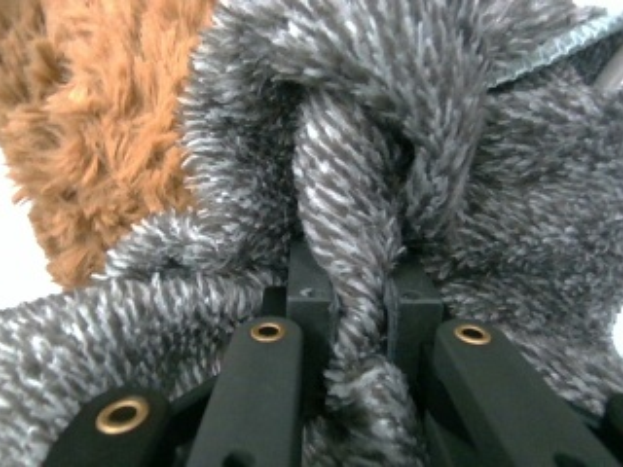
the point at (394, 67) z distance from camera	7.6 cm.
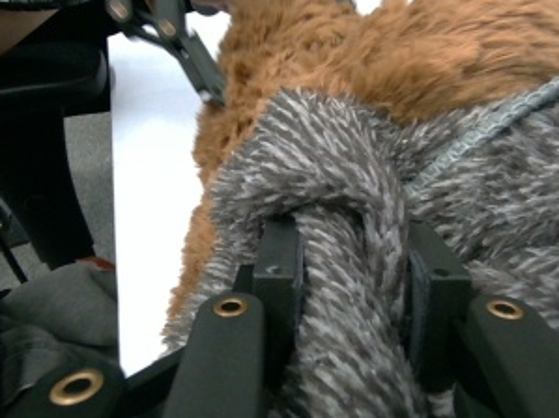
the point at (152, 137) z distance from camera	33.9 cm.
